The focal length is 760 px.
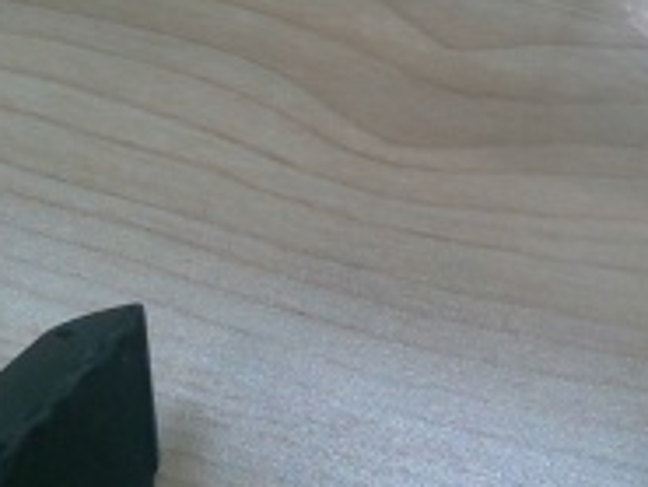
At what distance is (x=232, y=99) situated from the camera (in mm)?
138

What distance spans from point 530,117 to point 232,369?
0.066 metres

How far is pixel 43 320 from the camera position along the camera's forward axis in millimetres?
116

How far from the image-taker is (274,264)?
0.119 metres

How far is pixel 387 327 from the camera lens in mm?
112

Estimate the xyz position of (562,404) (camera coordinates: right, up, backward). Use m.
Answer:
(0.033, -0.022, -0.103)

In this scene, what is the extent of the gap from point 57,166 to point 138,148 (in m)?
0.013

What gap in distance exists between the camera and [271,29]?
0.147 m

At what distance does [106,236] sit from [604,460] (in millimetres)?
82

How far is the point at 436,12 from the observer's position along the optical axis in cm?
14.7

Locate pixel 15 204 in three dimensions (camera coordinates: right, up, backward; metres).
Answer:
(-0.050, 0.006, -0.129)

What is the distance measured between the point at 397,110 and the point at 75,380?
80 millimetres

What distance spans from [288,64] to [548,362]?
72 mm

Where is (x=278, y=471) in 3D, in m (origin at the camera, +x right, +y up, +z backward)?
(-0.006, -0.031, -0.101)

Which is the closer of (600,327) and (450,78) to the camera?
(600,327)

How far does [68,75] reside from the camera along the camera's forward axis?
0.473 ft

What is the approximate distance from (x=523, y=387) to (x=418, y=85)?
5.9 cm

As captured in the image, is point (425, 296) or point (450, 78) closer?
point (425, 296)

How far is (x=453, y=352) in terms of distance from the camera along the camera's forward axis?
10.8 cm

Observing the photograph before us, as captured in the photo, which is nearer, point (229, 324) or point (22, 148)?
point (229, 324)

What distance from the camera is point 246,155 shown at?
131 millimetres
